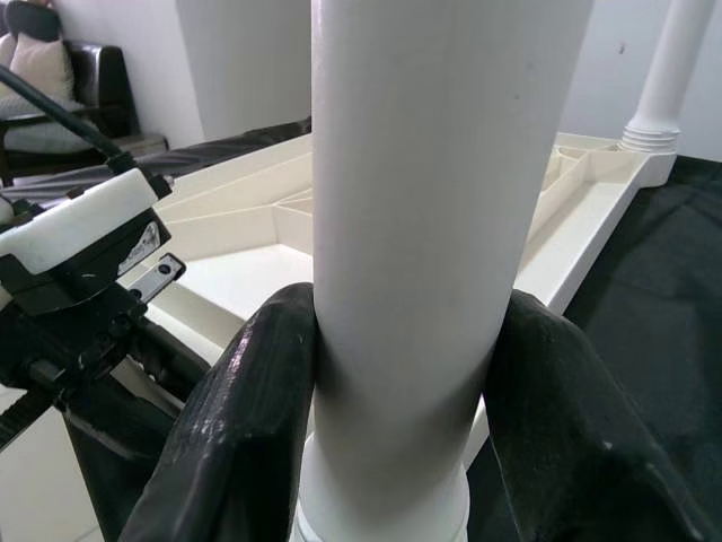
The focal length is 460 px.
In the comparison between the surface at (423, 296) and the surface at (613, 175), the closer to the camera is the surface at (423, 296).
In the comparison between the surface at (665, 276) and the surface at (397, 321), the closer to the camera is the surface at (397, 321).
In the comparison between the surface at (343, 138) and the surface at (98, 428), the closer to the camera is the surface at (343, 138).
The camera sees the surface at (414, 326) at a depth of 2.7 inches.
